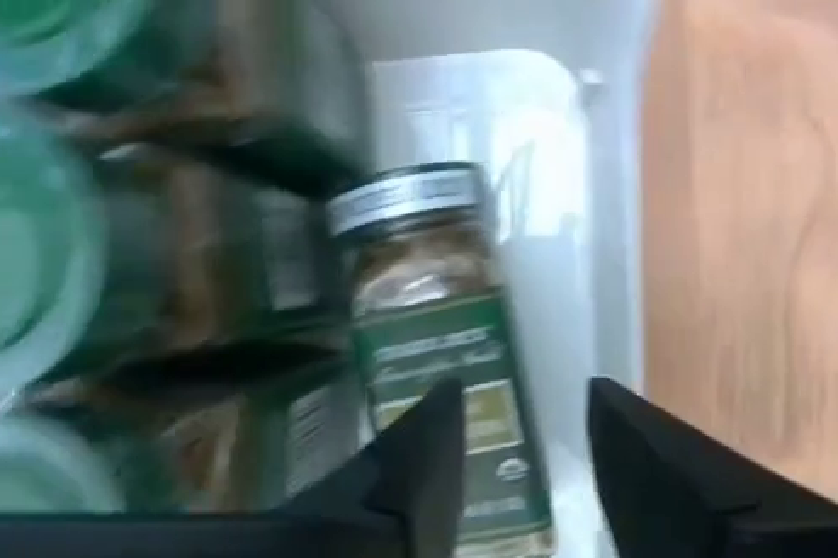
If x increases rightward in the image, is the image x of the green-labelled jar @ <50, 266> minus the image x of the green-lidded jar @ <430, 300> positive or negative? negative
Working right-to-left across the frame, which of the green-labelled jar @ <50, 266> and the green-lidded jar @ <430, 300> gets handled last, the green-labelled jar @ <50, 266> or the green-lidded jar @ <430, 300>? the green-labelled jar
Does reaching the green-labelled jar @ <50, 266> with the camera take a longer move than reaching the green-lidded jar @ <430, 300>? no
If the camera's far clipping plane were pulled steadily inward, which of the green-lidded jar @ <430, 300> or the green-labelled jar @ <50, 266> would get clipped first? the green-lidded jar
